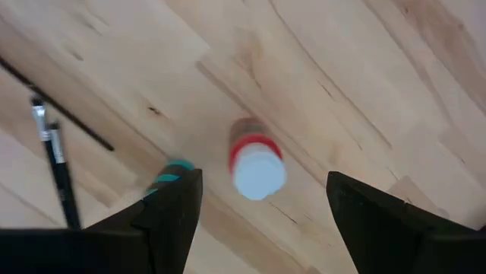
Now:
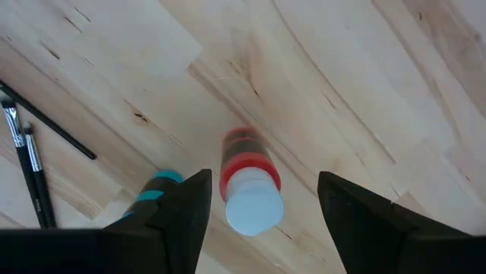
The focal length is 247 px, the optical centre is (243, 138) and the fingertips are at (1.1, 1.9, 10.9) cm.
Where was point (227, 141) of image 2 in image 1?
[233, 130]
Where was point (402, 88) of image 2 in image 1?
[393, 76]
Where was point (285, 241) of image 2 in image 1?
[289, 225]
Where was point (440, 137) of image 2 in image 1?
[433, 121]
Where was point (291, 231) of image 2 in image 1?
[294, 214]
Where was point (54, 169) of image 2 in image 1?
[75, 161]
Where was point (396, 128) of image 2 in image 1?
[391, 114]
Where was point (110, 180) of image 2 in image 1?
[126, 169]
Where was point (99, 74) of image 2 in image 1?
[117, 73]
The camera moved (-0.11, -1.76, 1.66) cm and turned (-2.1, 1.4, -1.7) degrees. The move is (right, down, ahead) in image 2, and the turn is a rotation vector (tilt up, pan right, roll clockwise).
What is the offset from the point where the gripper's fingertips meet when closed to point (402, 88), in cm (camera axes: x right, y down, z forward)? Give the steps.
In image 1: (393, 76)
Lens distortion: small
Without the rotation = (393, 76) rotated by (2.1, -1.4, 1.7) degrees = (388, 72)
Parallax in y = 72 - 88 = -16 px
Pixels from centre = 72 - 138 = -66 px
Depth = (focal length × move down - pixels from centre × move ahead) / parallax = (247 × (-1.76) - (-66) × 1.66) / (-16) = (-434.72 - (-109.56)) / (-16) = -325.16 / (-16) = 20.3 cm
Right of the camera = (x - centre x) × depth / focal length = (402 - 243) × 20.3 / 247 = 13.1 cm
Down from the camera = (y - centre y) × depth / focal length = (88 - 138) × 20.3 / 247 = -4.1 cm
From the fingertips = (right, down, depth) - fingertips = (13.1, -4.1, 20.3) - (1.1, 1.9, 10.9) = (12.0, -6.0, 9.4) cm
Is that point where the fingertips would close? no
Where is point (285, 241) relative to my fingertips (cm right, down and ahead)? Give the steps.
In image 1: (289, 225)
Lens distortion: small
Without the rotation = (289, 225) rotated by (2.1, -1.4, 1.7) degrees = (280, 216)
Parallax in y = 216 - 241 = -25 px
Pixels from centre = 216 - 138 = 78 px
Depth = (focal length × move down - pixels from centre × move ahead) / parallax = (247 × (-1.76) - 78 × 1.66) / (-25) = (-434.72 - 129.48) / (-25) = -564.2 / (-25) = 22.6 cm
Right of the camera = (x - centre x) × depth / focal length = (285 - 243) × 22.6 / 247 = 3.8 cm
Down from the camera = (y - centre y) × depth / focal length = (241 - 138) × 22.6 / 247 = 9.4 cm
From the fingertips = (right, down, depth) - fingertips = (3.8, 9.4, 22.6) - (1.1, 1.9, 10.9) = (2.7, 7.5, 11.7) cm
Is that point where the fingertips would close? no
